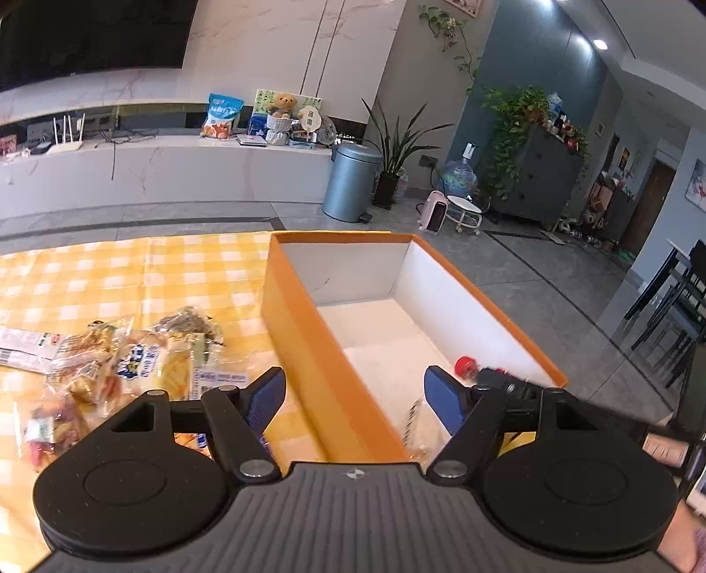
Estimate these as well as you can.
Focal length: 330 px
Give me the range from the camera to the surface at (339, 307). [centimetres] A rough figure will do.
46

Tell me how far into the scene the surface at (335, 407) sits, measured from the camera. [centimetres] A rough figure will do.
25

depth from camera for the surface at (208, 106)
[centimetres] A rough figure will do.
141

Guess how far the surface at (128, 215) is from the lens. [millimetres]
1236

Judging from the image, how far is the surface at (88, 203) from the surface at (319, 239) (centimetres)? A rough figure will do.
153

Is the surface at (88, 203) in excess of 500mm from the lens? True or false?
True

